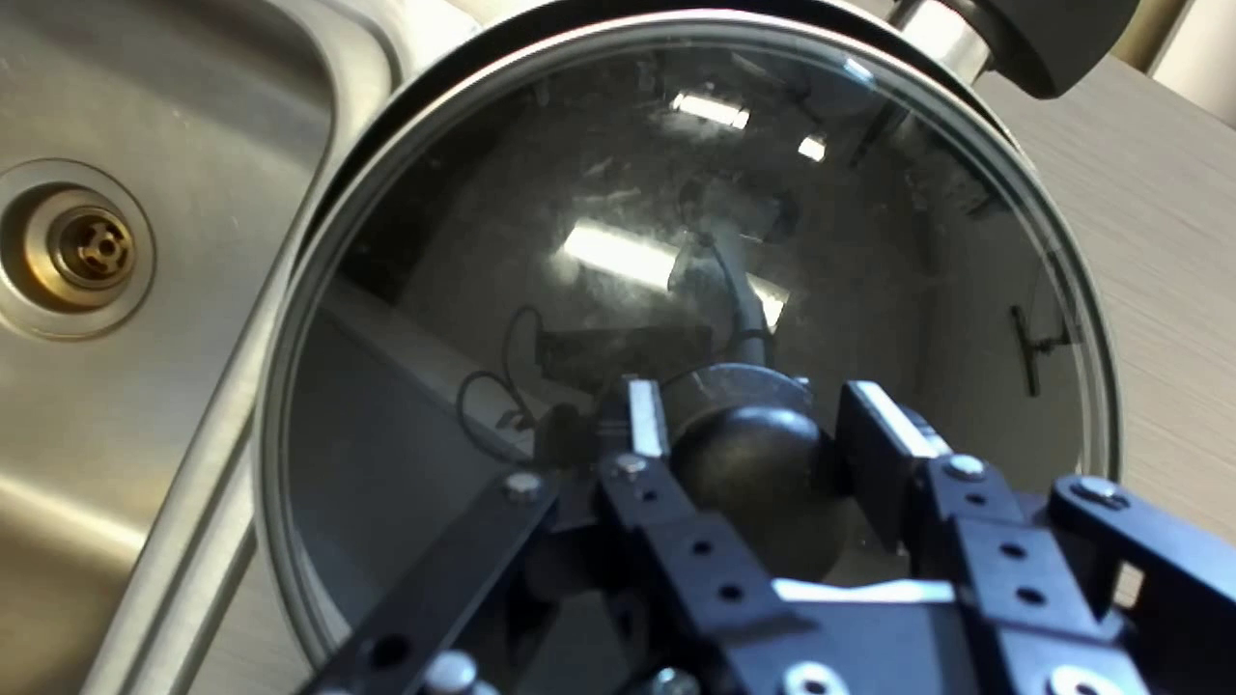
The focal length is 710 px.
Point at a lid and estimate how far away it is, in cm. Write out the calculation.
Pixel: (697, 194)
Edge pixels: (270, 381), (1050, 206)
Apparent size = sqrt((1050 - 270)^2 + (381 - 206)^2) = 799 px
Real size: about 23.8 cm
Depth = focal length * real size / apparent size = 710 * 23.8 / 799 = 21.1 cm
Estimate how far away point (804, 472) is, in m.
0.161
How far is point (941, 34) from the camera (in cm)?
20.7
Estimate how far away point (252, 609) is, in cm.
31.8
